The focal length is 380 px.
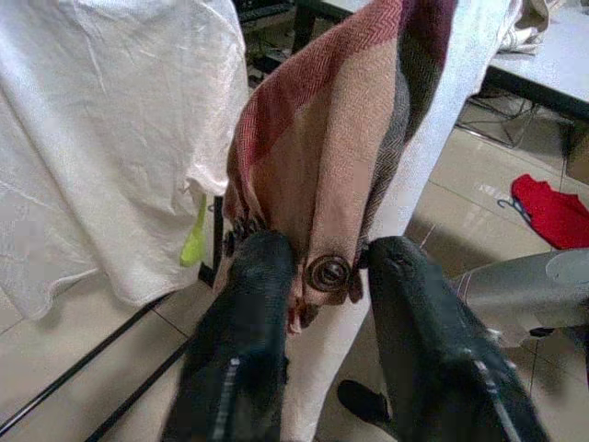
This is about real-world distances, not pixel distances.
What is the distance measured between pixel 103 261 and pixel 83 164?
18.1cm

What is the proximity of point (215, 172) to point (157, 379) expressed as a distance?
0.555 meters

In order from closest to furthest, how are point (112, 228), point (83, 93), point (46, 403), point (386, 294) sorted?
1. point (386, 294)
2. point (83, 93)
3. point (112, 228)
4. point (46, 403)

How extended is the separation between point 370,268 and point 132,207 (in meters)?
0.525

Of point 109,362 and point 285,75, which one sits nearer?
point 285,75

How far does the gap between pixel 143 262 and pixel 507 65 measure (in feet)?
2.130

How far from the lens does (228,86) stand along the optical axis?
0.416 m

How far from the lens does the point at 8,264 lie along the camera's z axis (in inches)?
20.30

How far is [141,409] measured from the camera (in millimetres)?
758

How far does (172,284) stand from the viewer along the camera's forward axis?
0.713m

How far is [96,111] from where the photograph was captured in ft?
1.432

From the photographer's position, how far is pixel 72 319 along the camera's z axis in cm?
84.8

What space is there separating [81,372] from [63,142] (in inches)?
21.93

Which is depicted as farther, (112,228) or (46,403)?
(46,403)

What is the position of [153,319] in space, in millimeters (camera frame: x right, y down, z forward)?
(-338, 224, 870)

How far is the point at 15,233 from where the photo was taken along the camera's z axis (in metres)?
0.507

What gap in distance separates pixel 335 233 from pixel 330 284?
0.56 inches

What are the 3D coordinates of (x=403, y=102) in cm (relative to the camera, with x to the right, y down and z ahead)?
(2.4, -2.7, 8.5)

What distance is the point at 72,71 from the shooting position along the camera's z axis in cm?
39.9

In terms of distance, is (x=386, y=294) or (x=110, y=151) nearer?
(x=386, y=294)

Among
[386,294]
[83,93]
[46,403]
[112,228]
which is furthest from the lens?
[46,403]

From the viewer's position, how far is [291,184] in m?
0.101

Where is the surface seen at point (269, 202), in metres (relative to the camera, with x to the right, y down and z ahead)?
(-0.009, -0.006, 0.111)
